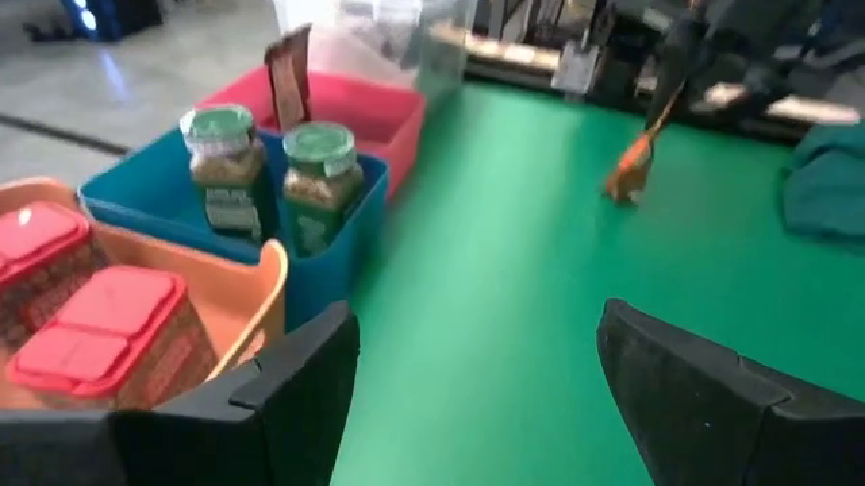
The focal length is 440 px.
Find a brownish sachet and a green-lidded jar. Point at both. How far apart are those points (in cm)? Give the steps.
Brownish sachet: at (287, 51), depth ≈ 36.9 cm
Green-lidded jar: at (322, 188), depth ≈ 28.1 cm
Difference across the image ≈ 13.8 cm
Depth difference = 36.9 - 28.1 = 8.8 cm
Total distance = √(difference across the image² + depth difference²) = √(13.8² + 8.8²) = 16.4 cm
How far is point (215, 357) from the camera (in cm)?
26.1
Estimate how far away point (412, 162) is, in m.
0.46
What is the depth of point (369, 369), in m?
0.29
